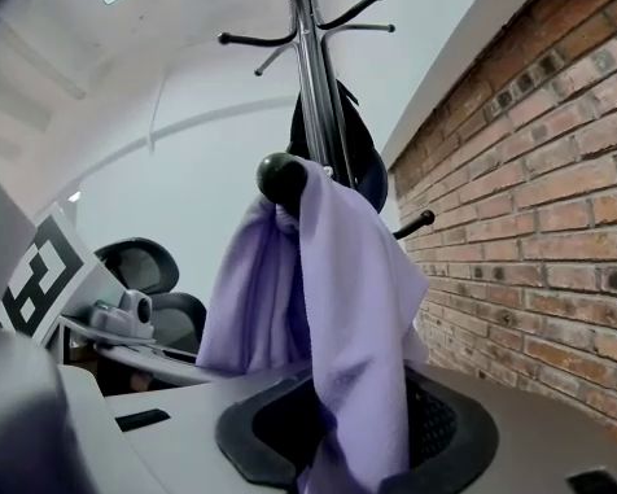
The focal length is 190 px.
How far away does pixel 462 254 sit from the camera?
1.616 feet

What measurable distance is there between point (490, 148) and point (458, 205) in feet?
0.670

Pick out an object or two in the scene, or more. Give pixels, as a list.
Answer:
- rack pole [311, 65]

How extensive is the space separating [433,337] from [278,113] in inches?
62.09

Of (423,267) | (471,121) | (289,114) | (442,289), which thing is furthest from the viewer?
(289,114)

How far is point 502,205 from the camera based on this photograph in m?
0.321

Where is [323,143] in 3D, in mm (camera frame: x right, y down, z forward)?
(13, -117, 210)

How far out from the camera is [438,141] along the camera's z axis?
0.528 metres

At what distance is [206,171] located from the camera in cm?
119.7

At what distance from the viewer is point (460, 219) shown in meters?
0.484

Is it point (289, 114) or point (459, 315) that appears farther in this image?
point (289, 114)

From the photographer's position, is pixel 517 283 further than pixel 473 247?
No

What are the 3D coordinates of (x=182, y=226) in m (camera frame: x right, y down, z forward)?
(-0.790, -0.136, 1.169)

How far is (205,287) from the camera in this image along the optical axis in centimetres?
113.2

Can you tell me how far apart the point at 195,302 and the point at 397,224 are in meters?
0.930

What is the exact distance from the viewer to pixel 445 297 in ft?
1.960

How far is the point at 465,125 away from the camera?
0.389 m

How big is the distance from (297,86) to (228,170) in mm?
754
